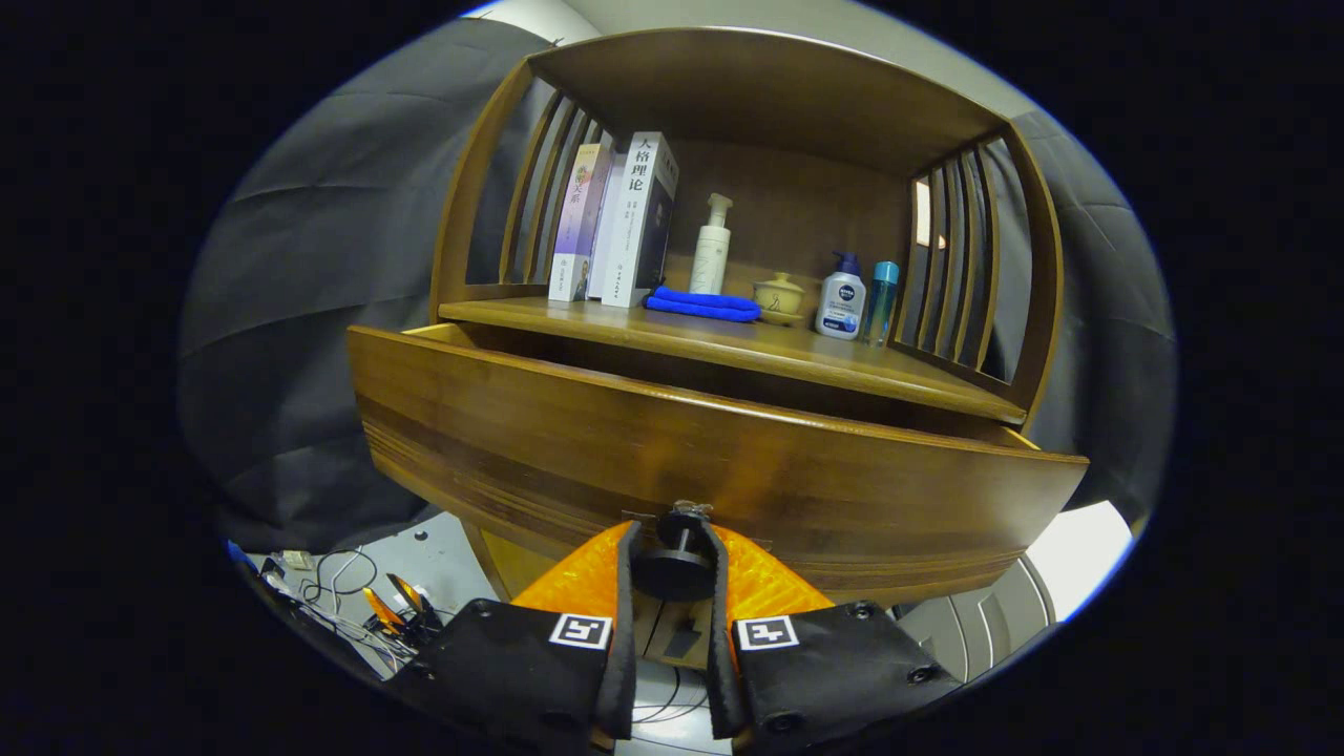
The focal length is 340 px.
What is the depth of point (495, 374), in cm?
15.0
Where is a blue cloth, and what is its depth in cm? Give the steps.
Pixel: (707, 306)
Edge pixels: (648, 297), (759, 312)
Apparent size = sqrt((759 - 648)**2 + (312 - 297)**2) = 112 px
Actual size ~ 13.1 cm
Distance from the camera = focal length * actual size / apparent size = 340 * 13.1 / 112 = 39.8 cm
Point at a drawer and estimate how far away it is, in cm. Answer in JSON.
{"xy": [543, 444], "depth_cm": 15.6}
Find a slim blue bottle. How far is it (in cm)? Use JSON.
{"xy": [888, 271], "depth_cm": 38.1}
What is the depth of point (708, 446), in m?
0.140
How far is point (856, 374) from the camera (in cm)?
20.2
